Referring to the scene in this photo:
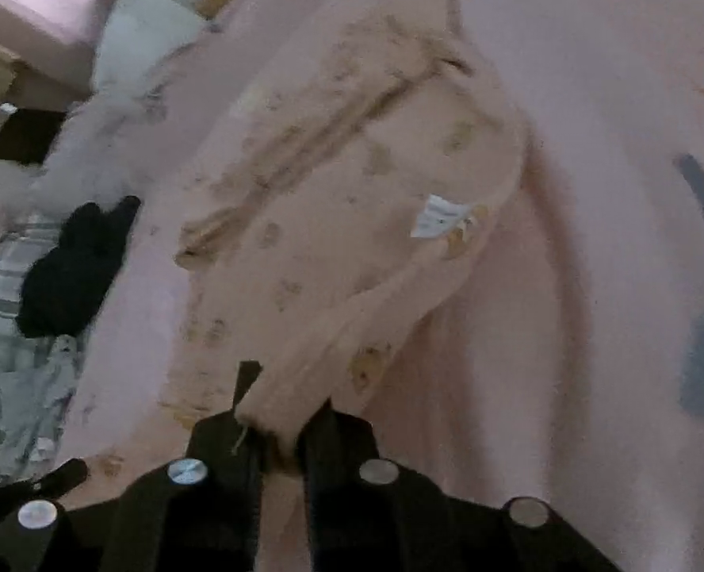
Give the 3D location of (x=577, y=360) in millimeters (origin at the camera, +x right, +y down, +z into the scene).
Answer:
(76, 26, 150)

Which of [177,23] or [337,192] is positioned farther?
[177,23]

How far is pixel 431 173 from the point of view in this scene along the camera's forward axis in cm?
24.9

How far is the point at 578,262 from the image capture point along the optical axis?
16.4 centimetres

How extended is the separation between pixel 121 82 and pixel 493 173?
0.792 metres

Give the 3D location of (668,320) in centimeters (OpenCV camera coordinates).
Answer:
(10.0, 1.2, 12.9)

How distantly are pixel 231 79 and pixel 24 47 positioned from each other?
1238mm

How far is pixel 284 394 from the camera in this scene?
3.71 inches

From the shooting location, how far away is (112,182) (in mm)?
929

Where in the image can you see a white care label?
(439,216)

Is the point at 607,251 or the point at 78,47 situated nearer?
the point at 607,251

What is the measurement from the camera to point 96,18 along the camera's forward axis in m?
1.271

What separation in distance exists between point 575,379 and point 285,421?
10.3 centimetres

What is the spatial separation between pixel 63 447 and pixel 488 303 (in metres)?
0.635

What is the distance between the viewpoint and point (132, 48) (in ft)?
2.313

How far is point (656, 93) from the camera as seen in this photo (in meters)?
0.157

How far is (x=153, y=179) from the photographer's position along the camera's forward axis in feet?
2.790

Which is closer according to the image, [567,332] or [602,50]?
[567,332]
